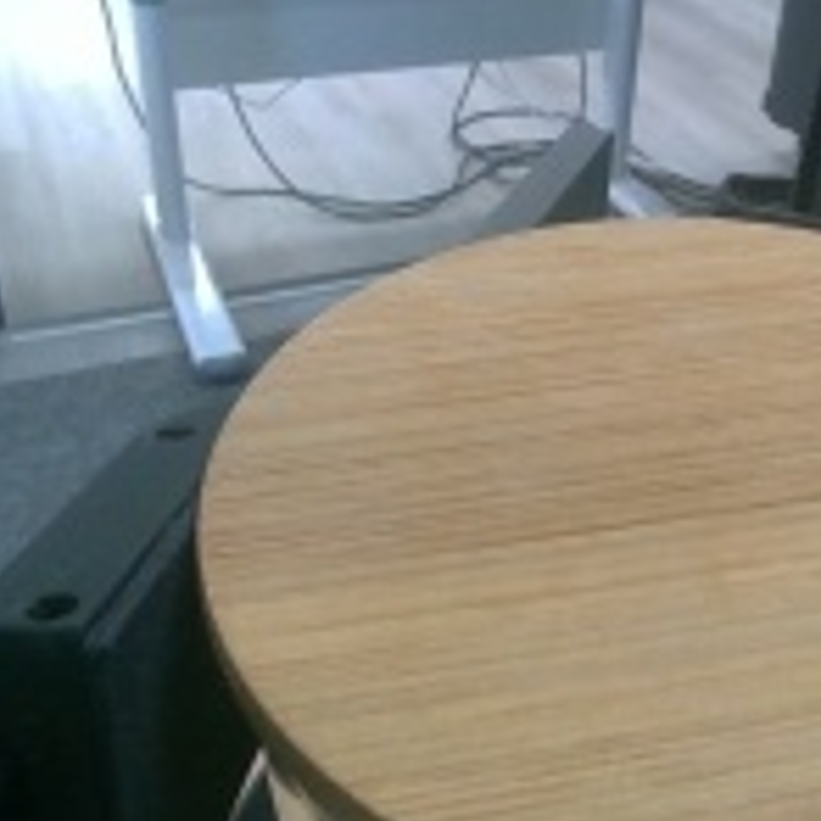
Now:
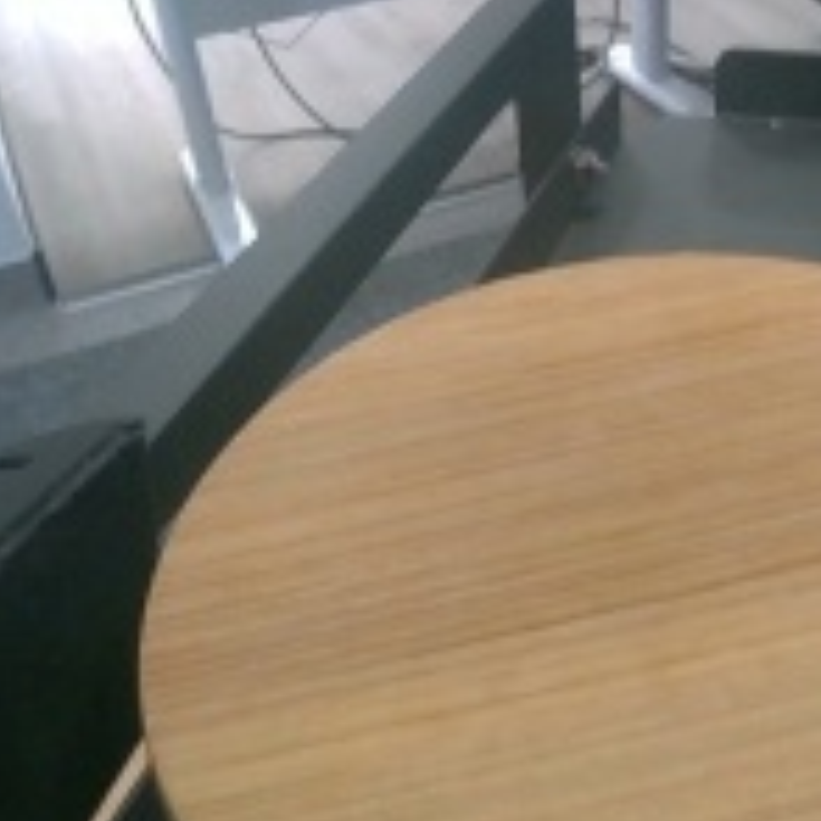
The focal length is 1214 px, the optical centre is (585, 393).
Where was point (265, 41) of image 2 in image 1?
[240, 100]
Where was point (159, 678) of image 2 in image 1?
on the gripper
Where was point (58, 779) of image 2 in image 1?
on the gripper
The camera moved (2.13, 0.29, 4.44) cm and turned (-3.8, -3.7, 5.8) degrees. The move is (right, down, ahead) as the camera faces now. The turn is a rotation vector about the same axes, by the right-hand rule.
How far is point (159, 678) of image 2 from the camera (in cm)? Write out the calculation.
Same point in image 1: it moves with the camera, so can't triangulate
Depth by eye: about 6.3 cm
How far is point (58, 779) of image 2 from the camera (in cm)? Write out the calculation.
Same point in image 1: it moves with the camera, so can't triangulate
Depth by eye: about 7.6 cm
